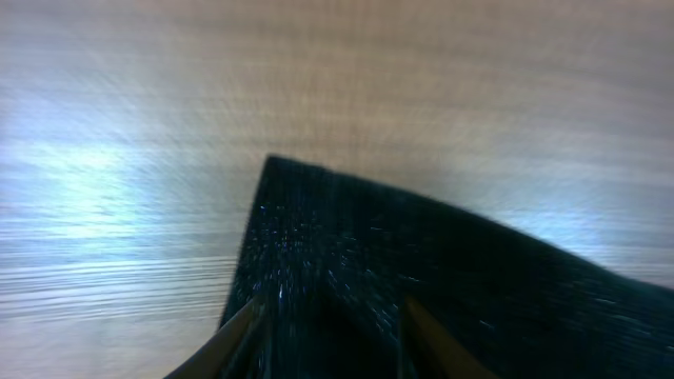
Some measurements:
How long is a straight line from the fingertips to the black cloth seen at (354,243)? Answer: My estimate: 129 mm.
